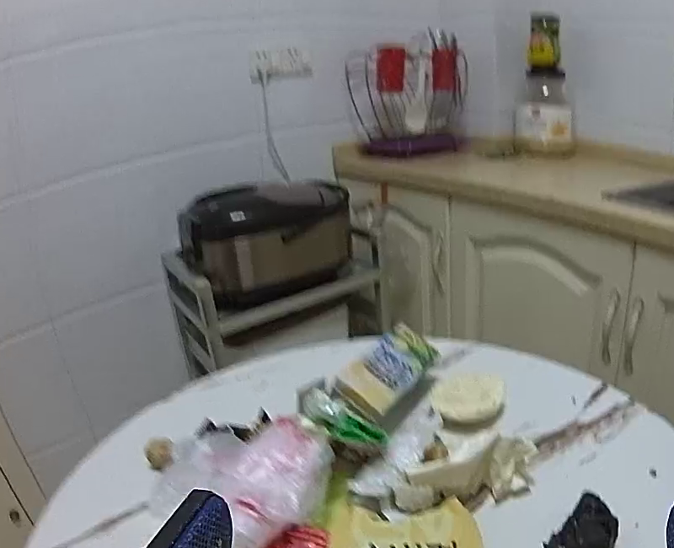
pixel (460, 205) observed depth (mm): 1015
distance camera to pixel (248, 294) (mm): 1028
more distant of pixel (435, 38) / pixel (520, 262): pixel (435, 38)
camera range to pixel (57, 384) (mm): 1137
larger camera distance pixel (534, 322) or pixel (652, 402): pixel (534, 322)
